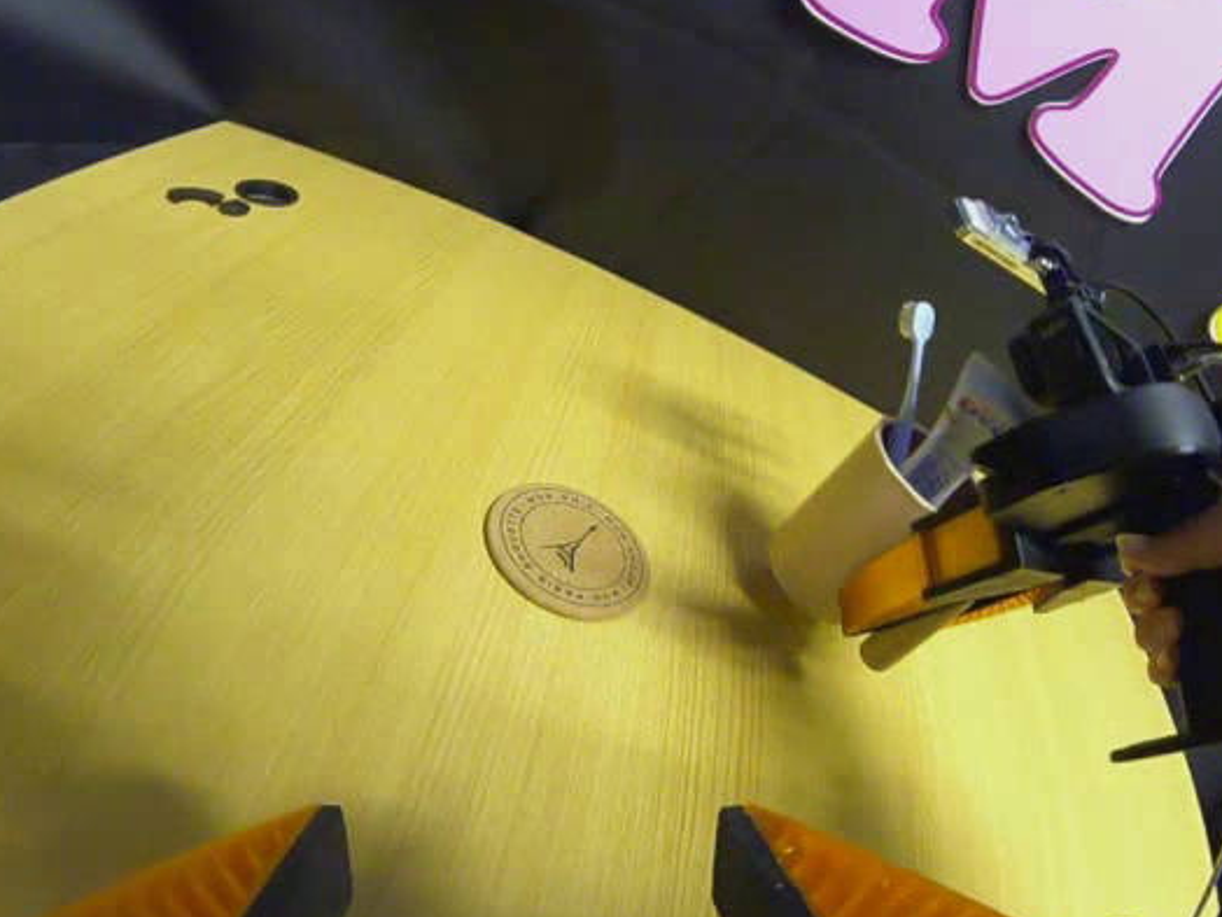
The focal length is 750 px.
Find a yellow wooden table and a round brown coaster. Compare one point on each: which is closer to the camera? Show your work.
Yellow wooden table: at (33, 523), depth ≈ 26.8 cm
Round brown coaster: at (570, 549), depth ≈ 39.2 cm
Comparison: 26.8 < 39.2
Closer: yellow wooden table
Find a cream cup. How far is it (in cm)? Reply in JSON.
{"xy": [847, 519], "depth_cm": 35.6}
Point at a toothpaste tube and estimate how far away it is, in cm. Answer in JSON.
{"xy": [971, 418], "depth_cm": 30.6}
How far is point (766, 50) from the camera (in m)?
0.46
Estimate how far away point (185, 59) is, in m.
0.53
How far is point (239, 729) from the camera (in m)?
0.25
